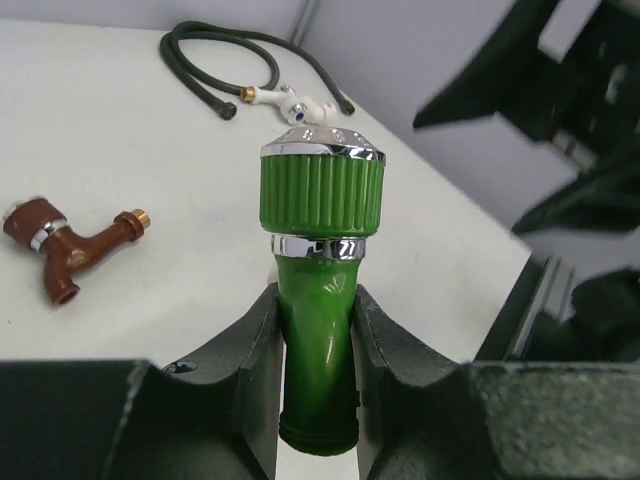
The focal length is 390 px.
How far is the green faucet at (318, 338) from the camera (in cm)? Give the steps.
True span: about 9.3 cm
Opposite edges: (316, 454), (323, 127)
Span in the image = sqrt((323 - 316)^2 + (454 - 127)^2) = 327 px
Distance = focal length * true span / span in the image = 390 * 9.3 / 327 = 11.1 cm
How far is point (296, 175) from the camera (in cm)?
10.7
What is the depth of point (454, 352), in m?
0.447
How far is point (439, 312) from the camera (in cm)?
48.2
